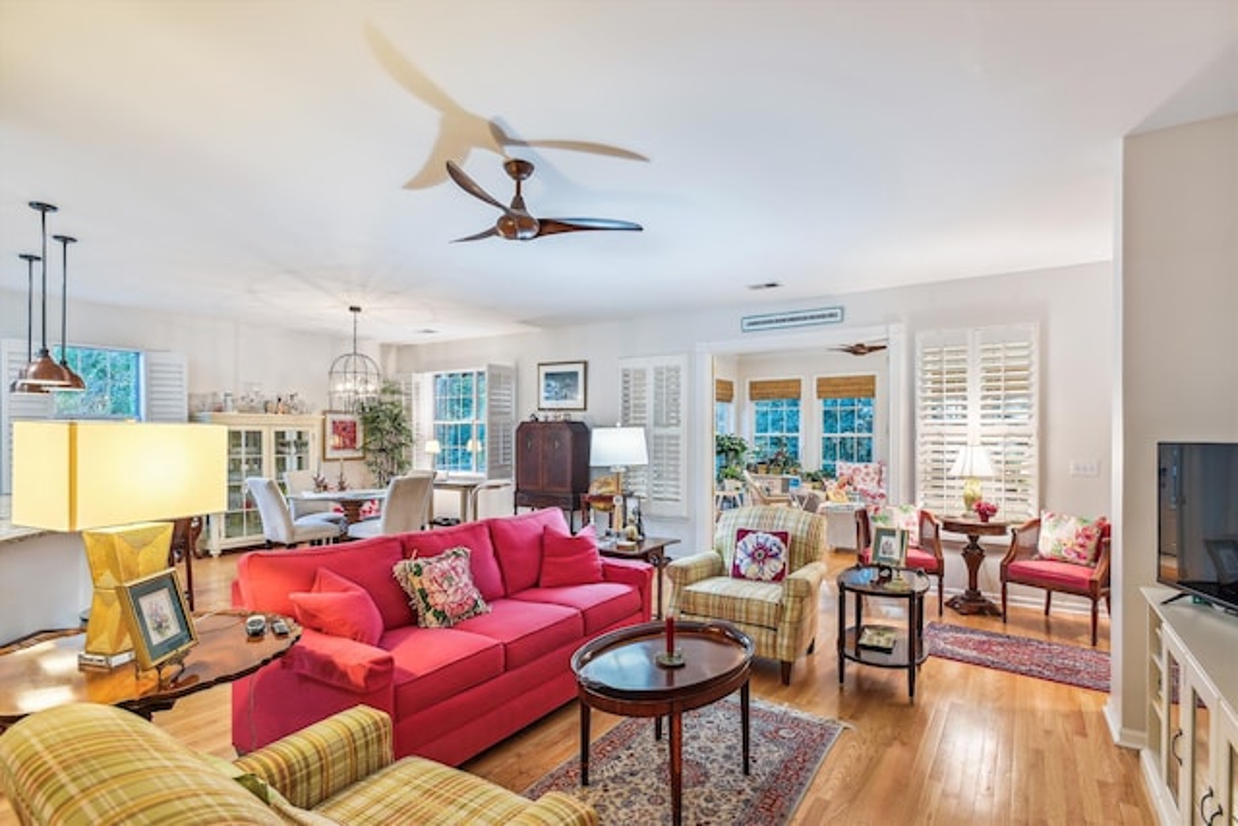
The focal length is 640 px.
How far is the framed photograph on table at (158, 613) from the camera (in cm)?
174.1
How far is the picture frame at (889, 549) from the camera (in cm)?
346.7
